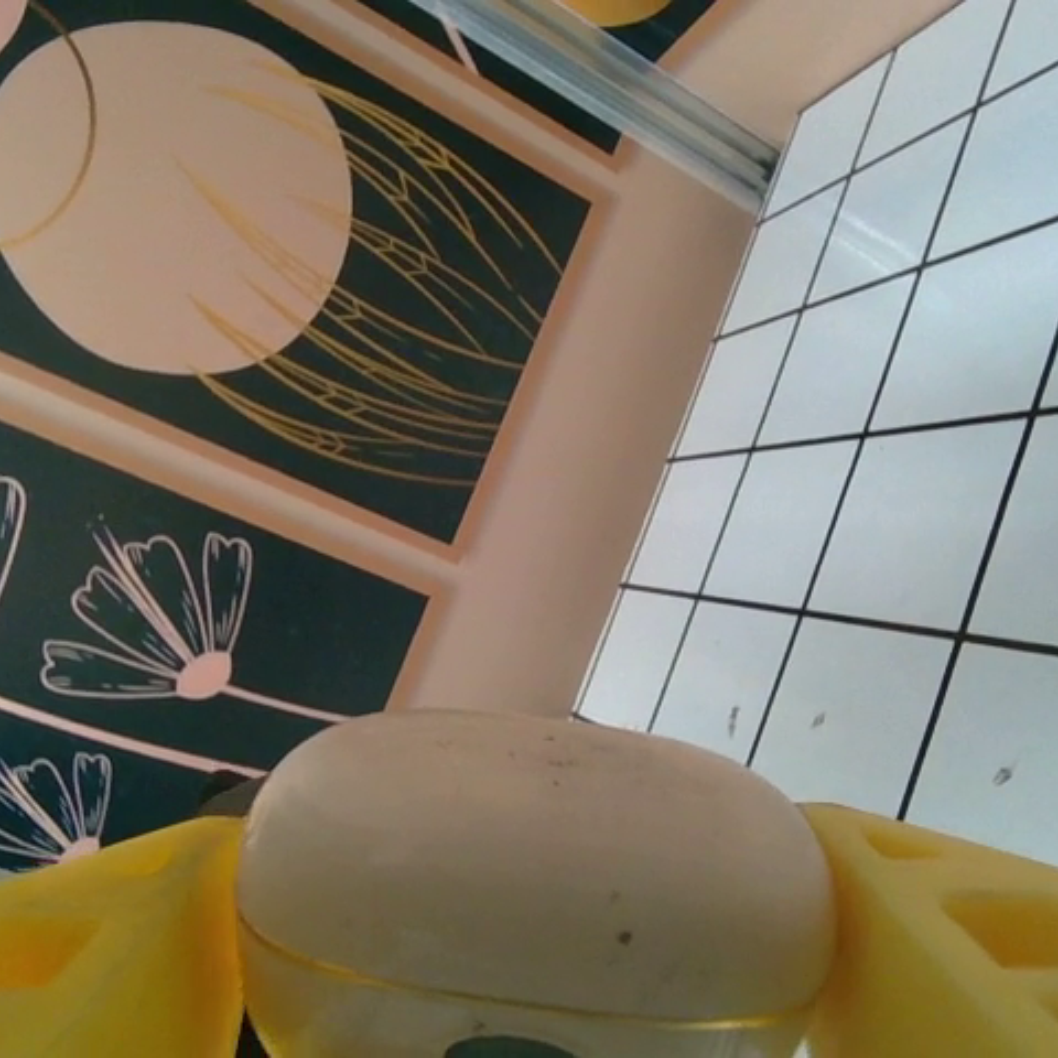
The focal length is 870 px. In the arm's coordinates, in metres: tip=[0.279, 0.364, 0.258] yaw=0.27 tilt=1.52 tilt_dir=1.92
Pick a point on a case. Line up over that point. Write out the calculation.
Case: pixel (538, 849)
Spot straight below the gripper: right of the image
Offset right in the image ≈ 0.020 m (measured parallel to the ground, though from here the point appears left of the landing spot)
Offset up in the image ≈ -0.016 m
Image right, in the arm's axes = (cos(yaw), sin(yaw)) = (cos(0.27), sin(0.27)) = (0.964, 0.267)
Image up, in the arm's axes = (-sin(yaw), cos(yaw)) = (-0.267, 0.964)
Move = offset right × image right + offset up × image up = 0.020 × (0.964, 0.267) + (-0.016) × (-0.267, 0.964) = (0.024, -0.010) m
Goal = tip + move = (0.279, 0.364) + (0.024, -0.010) = (0.303, 0.354) m
Distance to move = √(0.024² + (-0.010)²) = 0.026 m
Lined up to begin with (within 0.02 m)? 0.026 ≥ 0.02, so no
